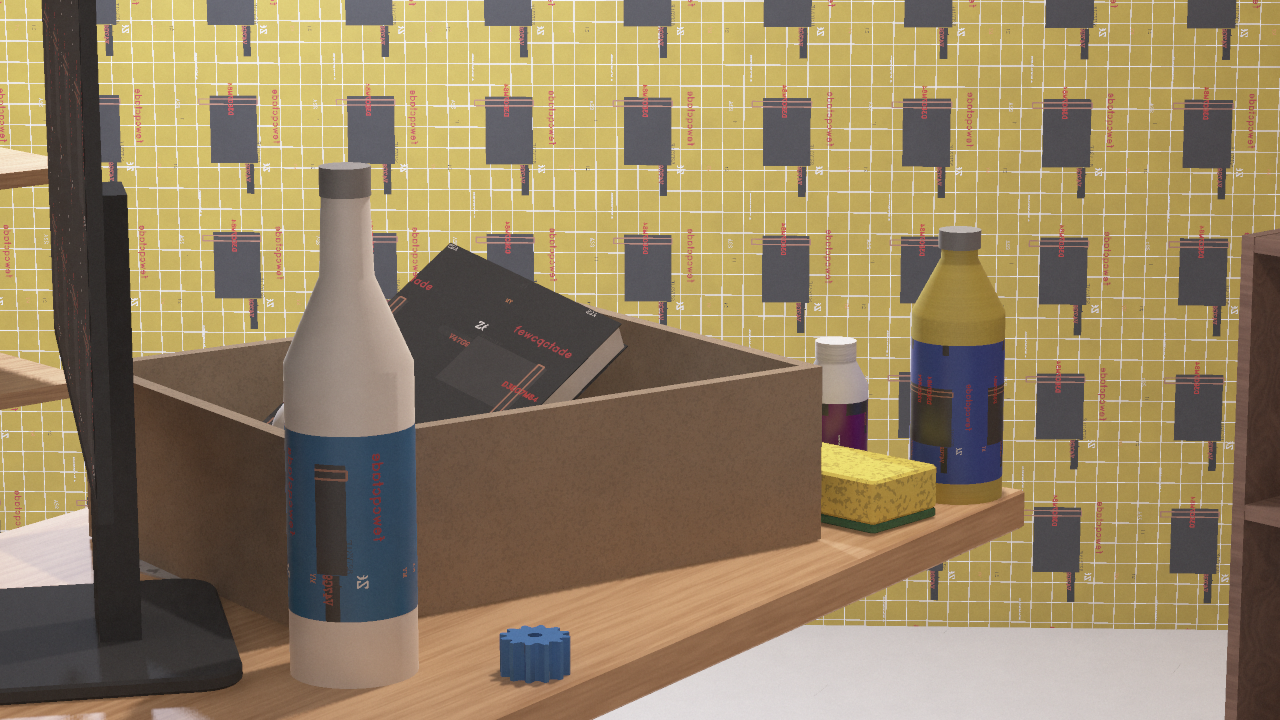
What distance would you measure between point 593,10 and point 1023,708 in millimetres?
1236

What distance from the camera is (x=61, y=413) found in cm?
517.1

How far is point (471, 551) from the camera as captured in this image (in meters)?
2.069

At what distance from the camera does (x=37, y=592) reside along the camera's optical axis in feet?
6.810

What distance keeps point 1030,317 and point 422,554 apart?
311.2 cm

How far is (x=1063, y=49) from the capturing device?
16.336 feet

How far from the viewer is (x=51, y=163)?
211.9 centimetres

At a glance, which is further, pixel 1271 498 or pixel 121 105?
pixel 121 105

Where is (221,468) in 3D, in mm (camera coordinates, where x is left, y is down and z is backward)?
(265, 69, -2077)

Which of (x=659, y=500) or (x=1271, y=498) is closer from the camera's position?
(x=659, y=500)

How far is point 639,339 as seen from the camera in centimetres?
236.4

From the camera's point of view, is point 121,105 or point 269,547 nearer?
point 269,547

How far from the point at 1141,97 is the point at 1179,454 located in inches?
22.08

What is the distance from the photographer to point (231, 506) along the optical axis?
207.2 centimetres

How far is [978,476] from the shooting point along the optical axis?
233.2 centimetres

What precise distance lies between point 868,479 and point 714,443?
136 millimetres

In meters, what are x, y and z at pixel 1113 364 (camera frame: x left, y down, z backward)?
(-0.731, 0.007, -5.073)
